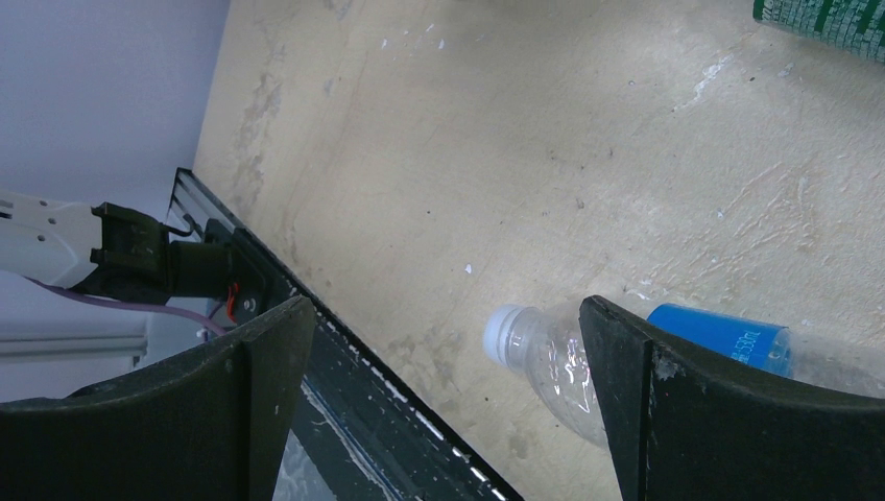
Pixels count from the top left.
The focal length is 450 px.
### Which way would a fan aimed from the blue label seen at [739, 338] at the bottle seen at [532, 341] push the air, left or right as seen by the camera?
Left

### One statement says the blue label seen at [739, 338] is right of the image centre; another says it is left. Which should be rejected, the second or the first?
The second

